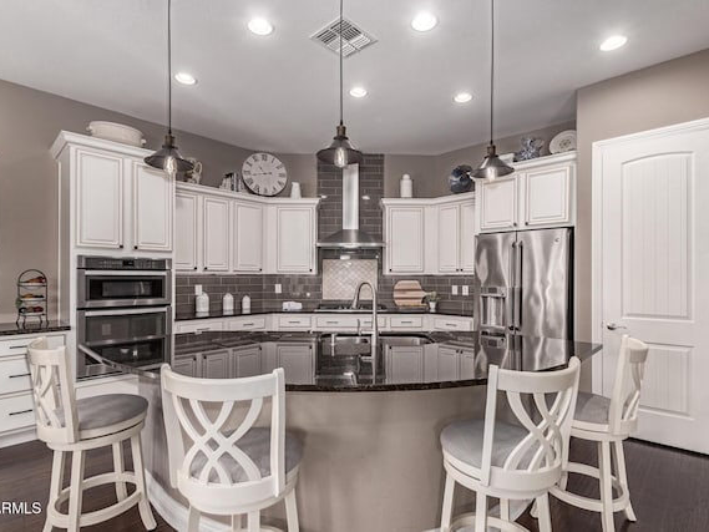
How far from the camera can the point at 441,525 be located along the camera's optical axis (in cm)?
170

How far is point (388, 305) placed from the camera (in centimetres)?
530

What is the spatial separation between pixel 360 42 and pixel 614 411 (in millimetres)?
2690

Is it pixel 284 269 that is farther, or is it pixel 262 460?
pixel 284 269

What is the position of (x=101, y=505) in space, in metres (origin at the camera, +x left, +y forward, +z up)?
(1.42, 2.23, -1.34)

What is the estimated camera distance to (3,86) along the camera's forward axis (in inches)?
133

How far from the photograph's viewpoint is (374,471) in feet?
5.89

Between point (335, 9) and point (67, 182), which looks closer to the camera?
point (335, 9)

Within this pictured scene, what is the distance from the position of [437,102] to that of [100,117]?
130 inches

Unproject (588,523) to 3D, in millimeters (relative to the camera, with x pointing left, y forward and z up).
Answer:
(-1222, 2098, -1346)

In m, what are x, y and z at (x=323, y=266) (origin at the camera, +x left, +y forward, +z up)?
(0.42, 5.40, 0.00)

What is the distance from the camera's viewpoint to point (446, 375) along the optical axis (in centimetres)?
159

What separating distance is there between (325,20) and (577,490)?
10.9ft

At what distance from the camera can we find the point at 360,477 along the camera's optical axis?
1791 millimetres

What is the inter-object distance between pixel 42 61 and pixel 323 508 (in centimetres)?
371

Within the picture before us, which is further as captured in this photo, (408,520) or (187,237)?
(187,237)

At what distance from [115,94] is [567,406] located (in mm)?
4188

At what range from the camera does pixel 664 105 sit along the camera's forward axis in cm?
306

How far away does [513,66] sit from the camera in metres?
3.11

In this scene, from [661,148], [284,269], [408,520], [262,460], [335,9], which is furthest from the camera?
[284,269]

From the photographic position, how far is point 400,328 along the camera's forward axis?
4.72 meters

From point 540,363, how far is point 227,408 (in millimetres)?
1340

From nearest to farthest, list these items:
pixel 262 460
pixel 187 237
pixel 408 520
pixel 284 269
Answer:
pixel 262 460 → pixel 408 520 → pixel 187 237 → pixel 284 269
